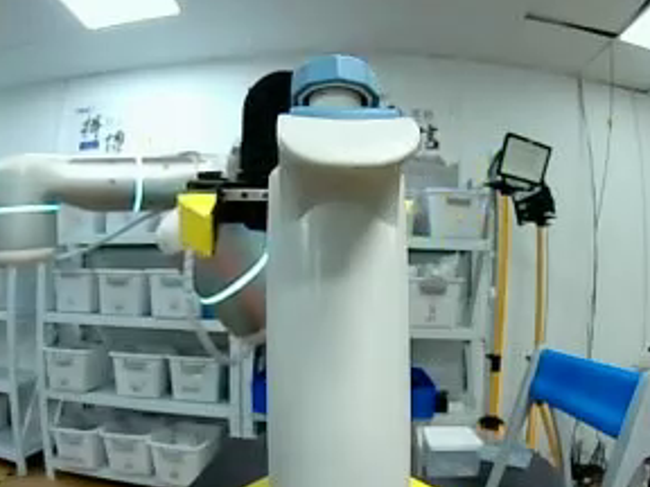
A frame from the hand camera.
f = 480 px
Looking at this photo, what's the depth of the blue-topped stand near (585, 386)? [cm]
Around 45.8 cm
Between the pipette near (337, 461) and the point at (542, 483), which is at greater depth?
The point at (542, 483)
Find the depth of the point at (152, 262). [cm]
Around 270.7 cm
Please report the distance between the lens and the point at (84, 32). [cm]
Around 247.8 cm
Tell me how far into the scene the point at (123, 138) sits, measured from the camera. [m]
Around 2.916 m
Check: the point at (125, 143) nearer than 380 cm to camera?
Yes
